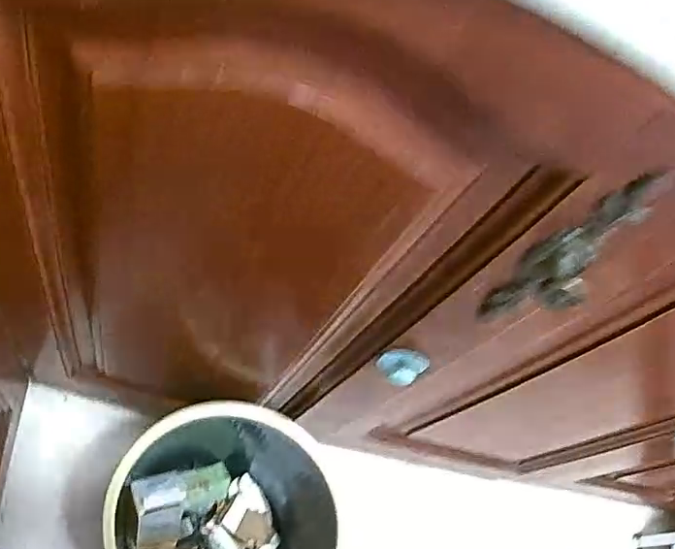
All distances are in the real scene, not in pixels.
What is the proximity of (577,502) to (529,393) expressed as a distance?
0.563 metres

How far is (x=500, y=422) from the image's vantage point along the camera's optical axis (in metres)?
0.624

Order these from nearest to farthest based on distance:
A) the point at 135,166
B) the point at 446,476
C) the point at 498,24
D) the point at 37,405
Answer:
the point at 498,24 → the point at 135,166 → the point at 37,405 → the point at 446,476

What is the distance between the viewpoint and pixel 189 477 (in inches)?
26.17

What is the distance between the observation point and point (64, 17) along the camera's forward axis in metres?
0.204

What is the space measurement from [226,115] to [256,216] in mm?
79

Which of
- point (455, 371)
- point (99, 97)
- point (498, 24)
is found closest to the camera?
point (498, 24)

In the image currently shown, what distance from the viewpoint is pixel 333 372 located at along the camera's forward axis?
0.511m

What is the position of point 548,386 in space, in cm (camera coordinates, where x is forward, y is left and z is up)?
(51.2, -19.3, -9.2)

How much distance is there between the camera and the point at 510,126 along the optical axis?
0.233 m

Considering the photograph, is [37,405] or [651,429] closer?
[651,429]

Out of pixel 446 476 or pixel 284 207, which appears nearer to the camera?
pixel 284 207

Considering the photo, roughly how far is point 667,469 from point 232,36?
798 mm

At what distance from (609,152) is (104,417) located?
0.695m

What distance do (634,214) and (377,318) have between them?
0.199 m

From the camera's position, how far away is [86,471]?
691mm

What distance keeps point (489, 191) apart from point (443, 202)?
0.024m

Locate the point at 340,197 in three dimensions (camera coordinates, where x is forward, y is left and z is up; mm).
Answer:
(297, -2, 38)

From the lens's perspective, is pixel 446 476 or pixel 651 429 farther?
pixel 446 476

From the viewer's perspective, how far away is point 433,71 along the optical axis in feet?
0.710

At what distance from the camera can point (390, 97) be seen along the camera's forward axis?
232mm

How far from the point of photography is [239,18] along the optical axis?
204mm

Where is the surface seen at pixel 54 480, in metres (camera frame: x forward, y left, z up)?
(0.670, 0.360, -0.257)
